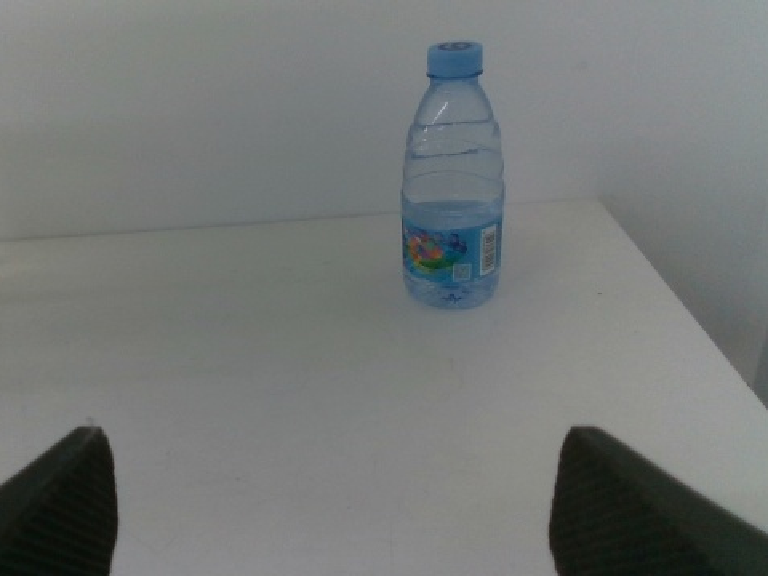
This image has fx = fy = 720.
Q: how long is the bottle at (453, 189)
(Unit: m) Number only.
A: 0.166
